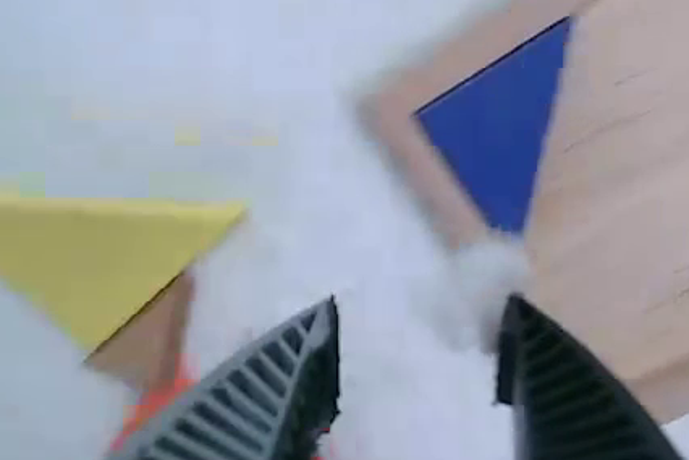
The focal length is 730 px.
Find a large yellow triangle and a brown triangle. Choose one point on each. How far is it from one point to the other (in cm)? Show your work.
Large yellow triangle: at (88, 261), depth ≈ 21.9 cm
Brown triangle: at (139, 355), depth ≈ 22.8 cm
Offset across the image ≈ 3.2 cm
Depth offset = 22.8 − 21.9 = 0.9 cm
Distance = √(offset across the image² + depth offset²) = √(3.2² + 0.9²) = 3.3 cm
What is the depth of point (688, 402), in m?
0.20
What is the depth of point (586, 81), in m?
0.19
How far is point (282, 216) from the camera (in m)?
0.21
